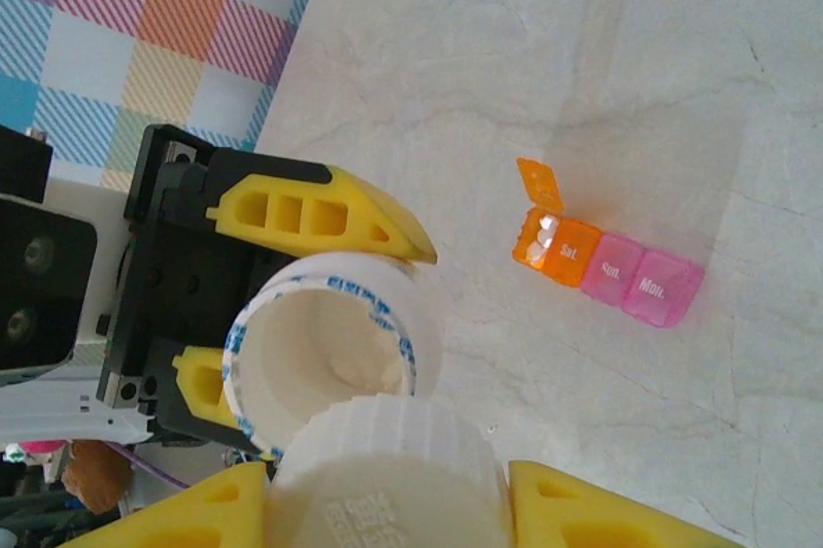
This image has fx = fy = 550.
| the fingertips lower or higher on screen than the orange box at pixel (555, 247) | Lower. |
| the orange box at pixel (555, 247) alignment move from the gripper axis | 115 mm to the right, 56 mm down. |
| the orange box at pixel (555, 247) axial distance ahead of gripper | 259 mm. |
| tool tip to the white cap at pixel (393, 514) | 13 mm. |
